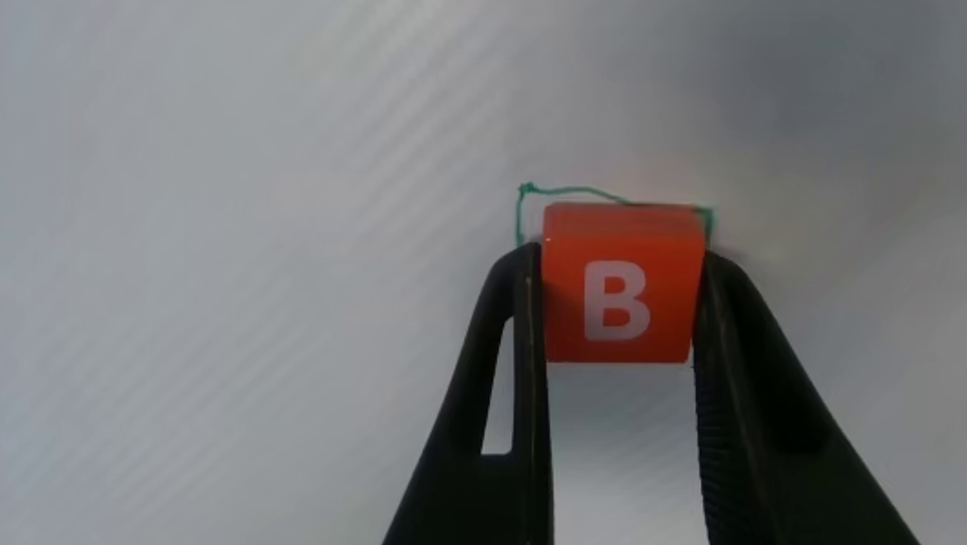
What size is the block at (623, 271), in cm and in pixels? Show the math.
Physical span ≈ 3.1 cm
Opposite edges: (623, 206), (623, 361)
Span in the image = 361 - 206 = 155 px
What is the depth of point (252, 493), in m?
0.167
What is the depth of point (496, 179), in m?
0.118
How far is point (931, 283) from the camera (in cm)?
12.4
